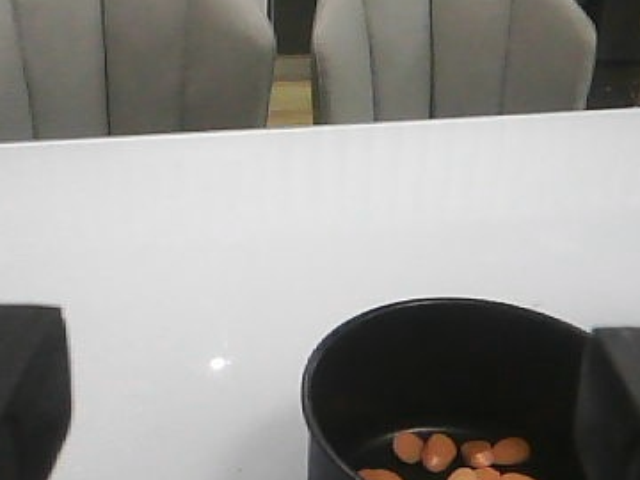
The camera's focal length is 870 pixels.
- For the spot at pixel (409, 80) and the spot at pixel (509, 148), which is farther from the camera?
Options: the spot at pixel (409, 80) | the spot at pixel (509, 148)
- the spot at pixel (409, 80)
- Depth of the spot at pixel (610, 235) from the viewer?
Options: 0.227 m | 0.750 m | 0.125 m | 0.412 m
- 0.750 m
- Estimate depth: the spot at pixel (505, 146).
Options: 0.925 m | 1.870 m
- 0.925 m
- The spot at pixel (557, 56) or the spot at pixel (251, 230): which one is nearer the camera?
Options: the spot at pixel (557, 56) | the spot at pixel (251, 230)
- the spot at pixel (251, 230)
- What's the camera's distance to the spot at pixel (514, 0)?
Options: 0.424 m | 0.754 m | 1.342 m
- 1.342 m
